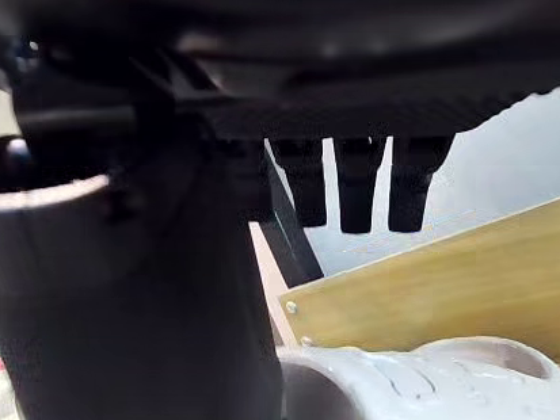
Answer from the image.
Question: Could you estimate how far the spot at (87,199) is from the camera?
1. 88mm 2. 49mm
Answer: 2

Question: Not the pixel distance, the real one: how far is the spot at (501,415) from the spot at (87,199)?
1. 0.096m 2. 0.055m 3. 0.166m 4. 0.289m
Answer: 1

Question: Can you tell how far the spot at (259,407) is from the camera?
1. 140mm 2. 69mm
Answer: 2

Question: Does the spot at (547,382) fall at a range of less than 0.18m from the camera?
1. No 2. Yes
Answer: 2

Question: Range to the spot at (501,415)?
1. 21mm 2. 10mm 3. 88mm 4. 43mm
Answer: 3

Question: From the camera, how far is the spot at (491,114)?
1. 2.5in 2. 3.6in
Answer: 1

